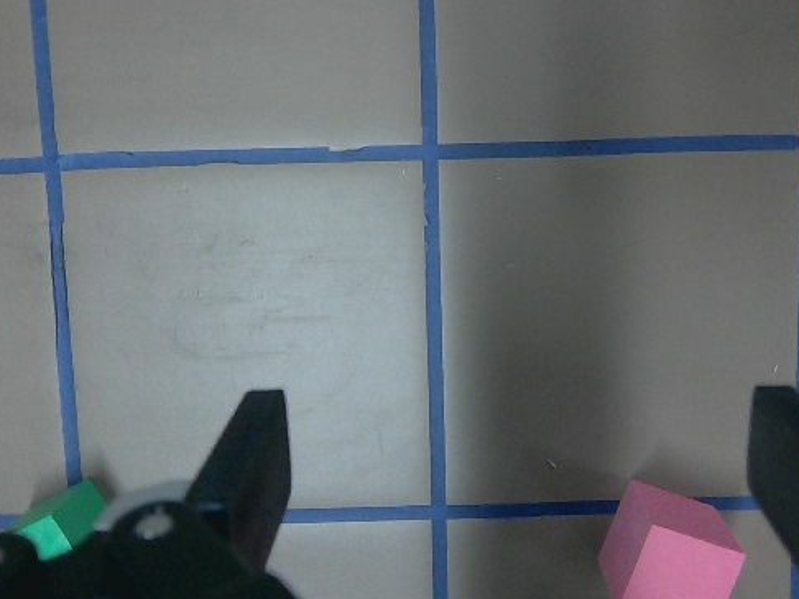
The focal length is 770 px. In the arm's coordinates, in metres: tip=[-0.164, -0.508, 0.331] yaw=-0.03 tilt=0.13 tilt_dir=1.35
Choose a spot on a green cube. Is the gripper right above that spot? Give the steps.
Green cube: pixel (56, 524)
Spot straight below the gripper: (480, 239)
Gap right in the image ≈ -0.252 m
Gap up in the image ≈ -0.161 m
Image right, in the arm's axes = (cos(yaw), sin(yaw)) = (cos(-0.03), sin(-0.03)) = (1.000, -0.030)
Image up, in the arm's axes = (-sin(yaw), cos(yaw)) = (0.030, 1.000)
Move = gap right · image right + gap up · image up = -0.252 · (1.000, -0.030) + (-0.161) · (0.030, 1.000) = (-0.257, -0.153) m
Goal = tip + move = (-0.164, -0.508) + (-0.257, -0.153) = (-0.421, -0.661) m
Distance to move = √((-0.257)² + (-0.153)²) = 0.299 m
Lined up (within 0.02 m)? 0.299 ≥ 0.02, so no
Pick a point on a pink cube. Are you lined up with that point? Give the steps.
Pink cube: pixel (669, 558)
Spot straight below the gripper: (480, 239)
Gap right in the image ≈ 0.106 m
Gap up in the image ≈ -0.181 m
Image right, in the arm's axes = (cos(yaw), sin(yaw)) = (cos(-0.03), sin(-0.03)) = (1.000, -0.030)
Image up, in the arm's axes = (-sin(yaw), cos(yaw)) = (0.030, 1.000)
Move = gap right · image right + gap up · image up = 0.106 · (1.000, -0.030) + (-0.181) · (0.030, 1.000) = (0.101, -0.184) m
Goal = tip + move = (-0.164, -0.508) + (0.101, -0.184) = (-0.063, -0.692) m
Distance to move = √(0.101² + (-0.184)²) = 0.210 m
Lined up (within 0.02 m)? 0.210 ≥ 0.02, so no
